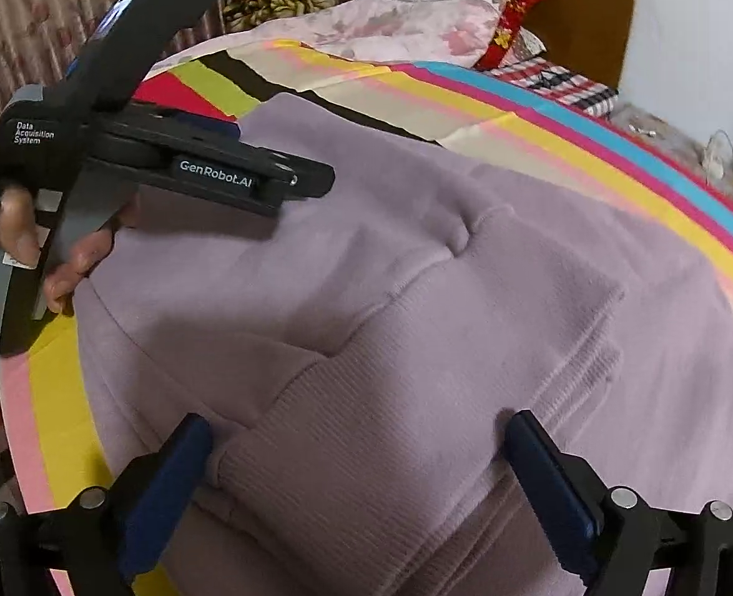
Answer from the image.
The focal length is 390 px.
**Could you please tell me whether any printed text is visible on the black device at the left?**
Yes, there is white printed text on it.

**Of the two, the point at column 483, row 308 and the striped sheet at column 670, row 201, which one is farther back?**
The striped sheet

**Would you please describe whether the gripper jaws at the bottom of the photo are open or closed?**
Open, spread apart

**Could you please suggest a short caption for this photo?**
Handling a garment on a bed

